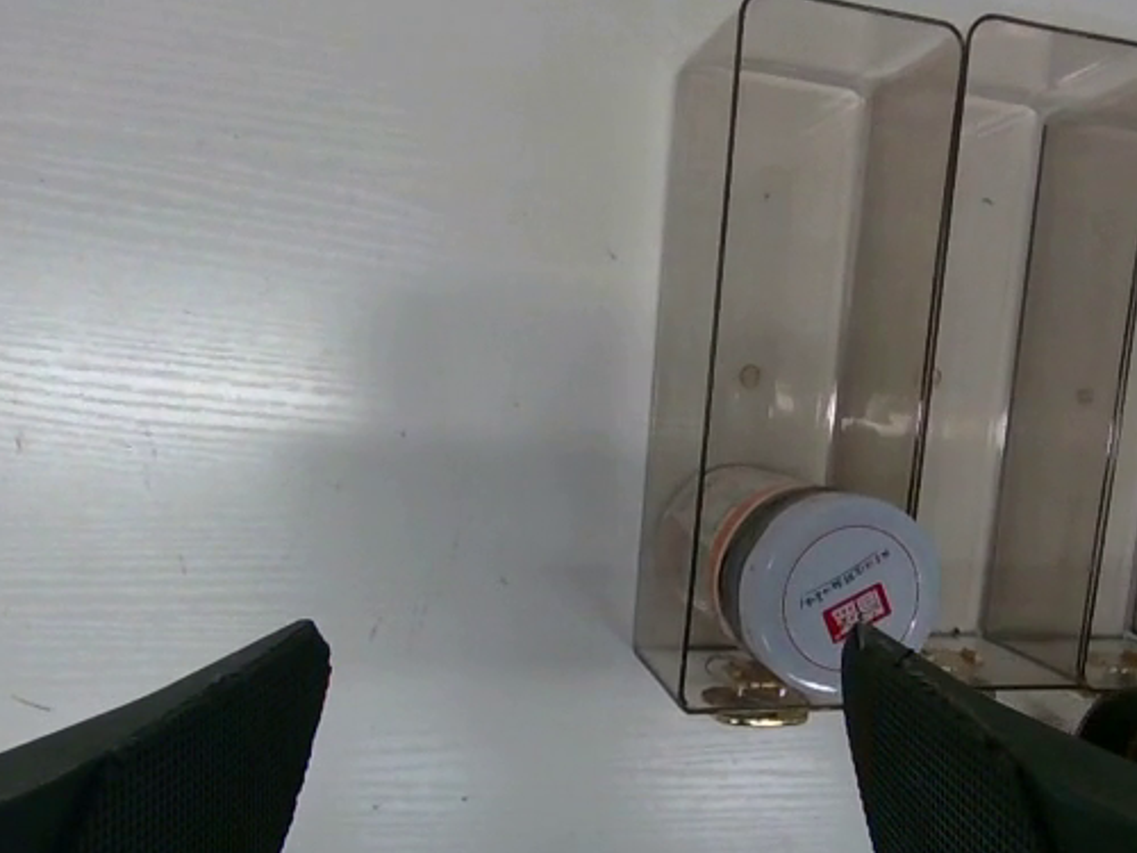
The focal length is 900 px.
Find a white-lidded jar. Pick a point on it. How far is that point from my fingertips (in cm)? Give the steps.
Where the fingertips would meet: at (577, 633), depth ≈ 14.9 cm
White-lidded jar: at (799, 560), depth ≈ 25.7 cm
Forward = object depth - fingertip depth = 25.7 - 14.9 = 10.8 cm
Right of the fingertips ≈ 5.9 cm
Down from the fingertips ≈ -0.9 cm
Distance = sqrt(forward^2 + right^2 + down^2) = sqrt(10.8^2 + 5.9^2 + (-0.9)^2) = 12.3 cm
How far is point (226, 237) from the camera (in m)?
0.293
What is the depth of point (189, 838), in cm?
10.2
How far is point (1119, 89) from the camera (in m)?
0.352
